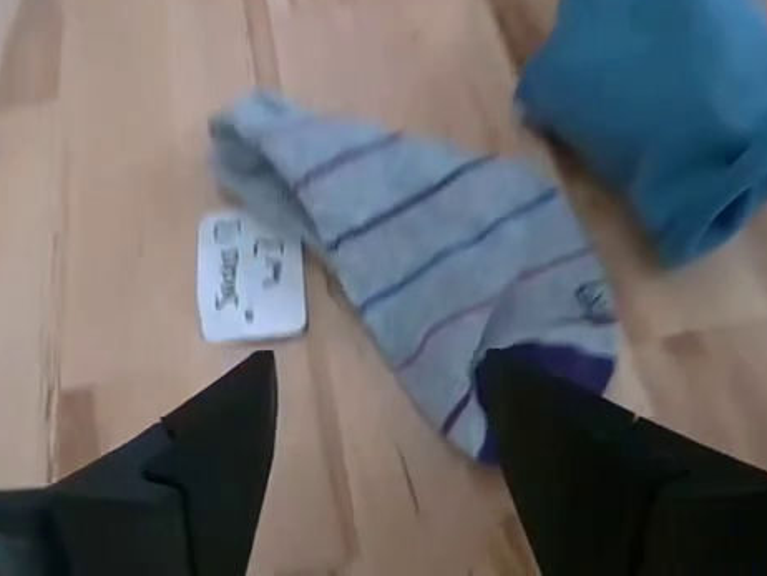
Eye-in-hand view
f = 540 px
> What is the vertical displacement of the blue sock at (694, 102) from the gripper axis in the gripper's own frame?
Up: 4.9cm
> how far left or right do the fingers have to go to be in line with the grey striped sock at (442, 269)
Right: 2.0cm
> Determine if the blue sock at (694, 102) is positioned left of the end effector. (Y/N)
N
> State the distance between the gripper fingertips and the white tag.
8.6cm
> How far from the camera would you say the grey striped sock at (442, 269) is?
16.1cm
